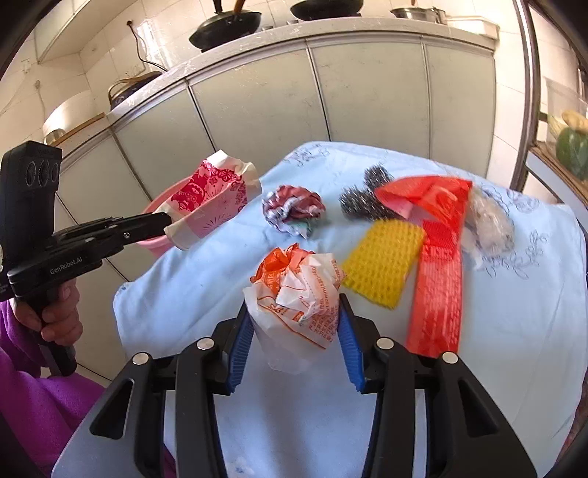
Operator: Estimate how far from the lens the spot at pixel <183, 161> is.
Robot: approximately 29.0 inches
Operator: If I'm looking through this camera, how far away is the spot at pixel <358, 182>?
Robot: approximately 11.9 inches
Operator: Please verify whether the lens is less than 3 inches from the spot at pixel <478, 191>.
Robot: no
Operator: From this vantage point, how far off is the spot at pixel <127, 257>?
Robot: approximately 25.8 inches
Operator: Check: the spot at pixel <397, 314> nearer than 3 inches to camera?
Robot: no
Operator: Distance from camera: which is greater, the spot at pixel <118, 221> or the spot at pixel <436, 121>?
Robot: the spot at pixel <436, 121>
